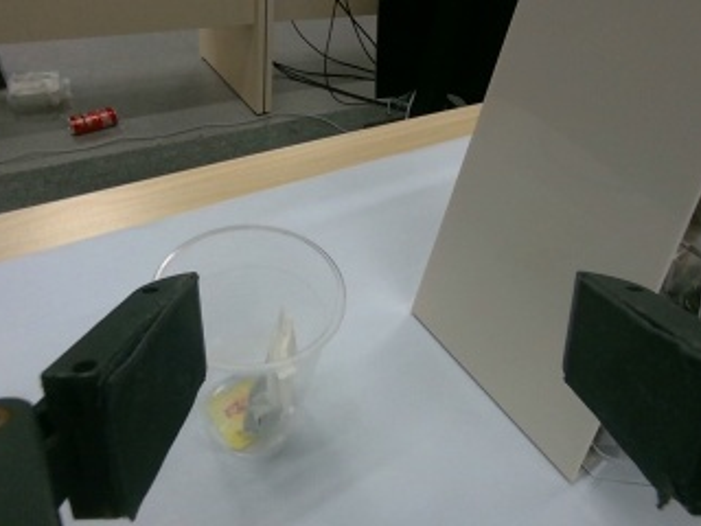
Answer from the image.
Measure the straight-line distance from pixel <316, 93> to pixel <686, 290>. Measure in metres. Approximately 1.820 metres
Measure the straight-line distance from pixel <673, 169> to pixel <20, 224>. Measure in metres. Approximately 0.389 metres
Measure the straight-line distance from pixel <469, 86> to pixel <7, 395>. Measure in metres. Approximately 1.567 metres
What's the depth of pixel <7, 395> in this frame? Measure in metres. Approximately 0.229 metres
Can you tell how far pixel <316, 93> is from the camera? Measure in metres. Approximately 1.903 metres
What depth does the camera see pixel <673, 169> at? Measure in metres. Approximately 0.150 metres
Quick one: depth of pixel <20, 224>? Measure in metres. Approximately 0.339 metres
